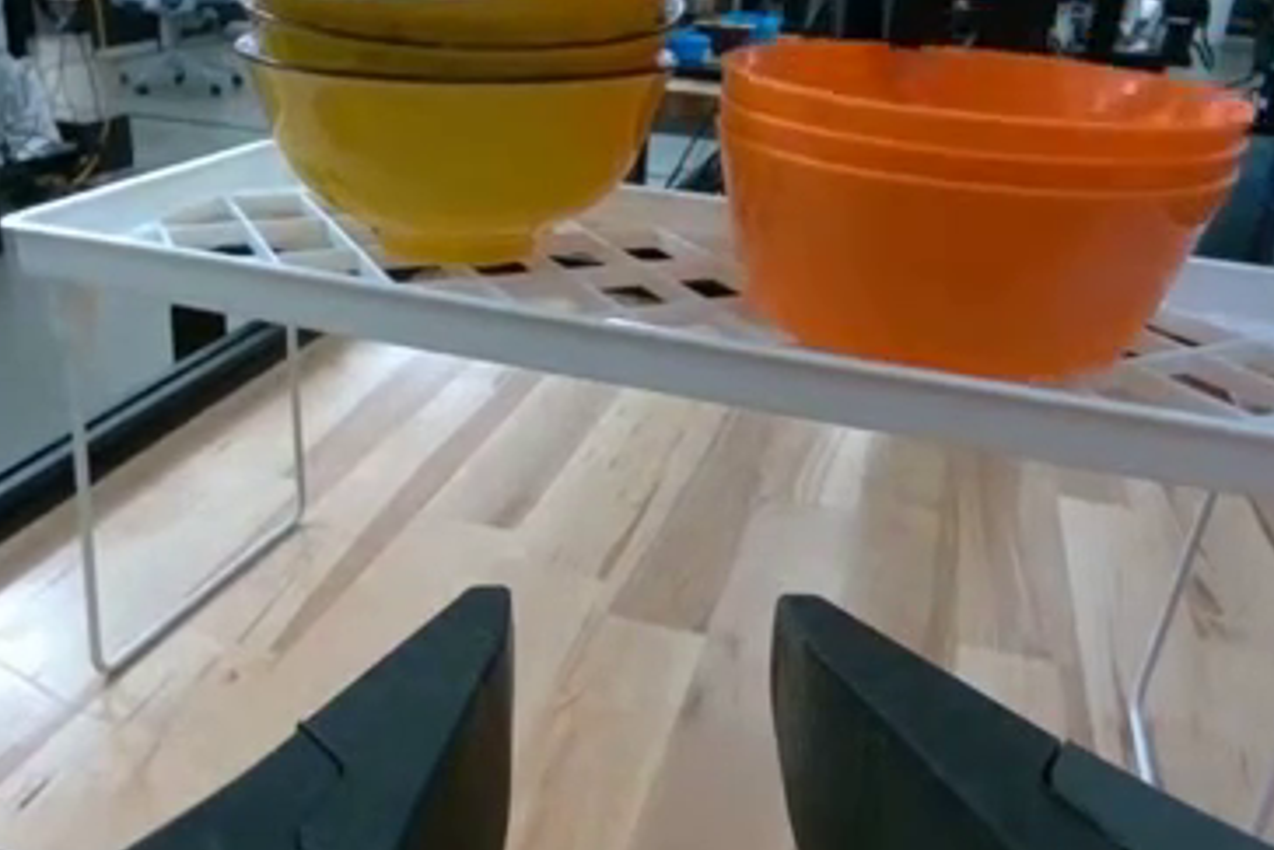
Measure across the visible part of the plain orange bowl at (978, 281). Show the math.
Real size ≈ 9.4 cm
Edge pixels: (741, 244), (1170, 279)
Size in the image = √((1170 - 741)² + (279 - 244)²) = 430 px
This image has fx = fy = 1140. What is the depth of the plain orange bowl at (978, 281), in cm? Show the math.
Depth = focal length × real size / size in the image = 1140 × 9.4 / 430 = 24.9 cm
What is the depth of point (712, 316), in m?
0.296
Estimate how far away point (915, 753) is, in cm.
7.6
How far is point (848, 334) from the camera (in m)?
0.257
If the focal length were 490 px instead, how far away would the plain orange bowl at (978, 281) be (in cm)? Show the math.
Depth = focal length × real size / size in the image = 490 × 9.4 / 430 = 10.7 cm
